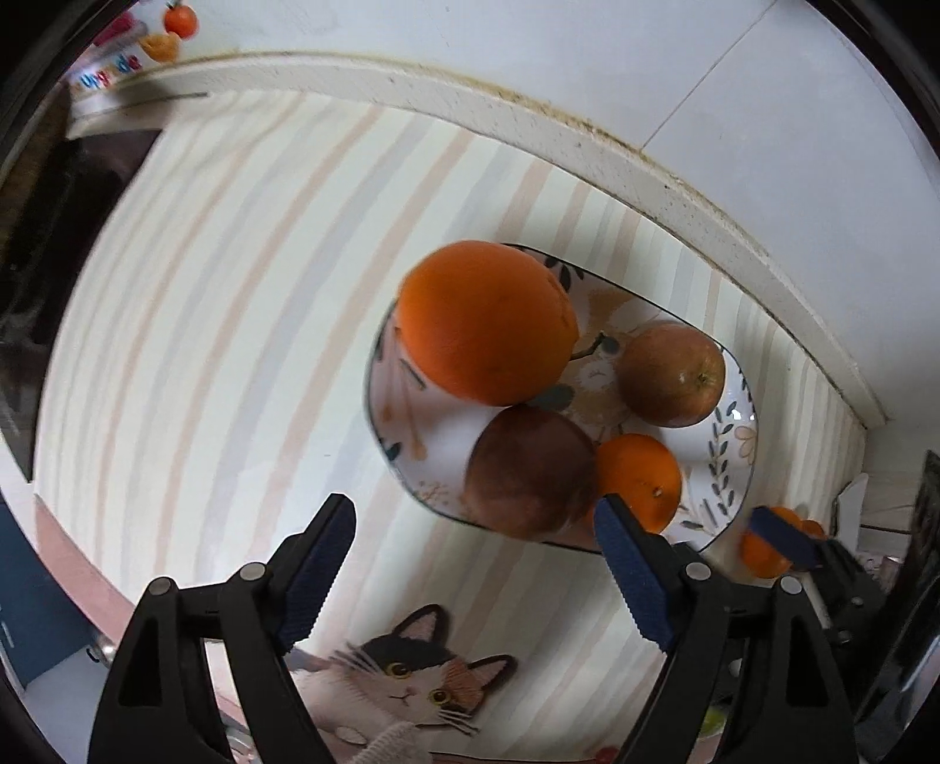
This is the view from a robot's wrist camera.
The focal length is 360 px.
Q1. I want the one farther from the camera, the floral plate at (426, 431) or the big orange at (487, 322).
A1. the floral plate

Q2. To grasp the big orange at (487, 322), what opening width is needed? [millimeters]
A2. 75 millimeters

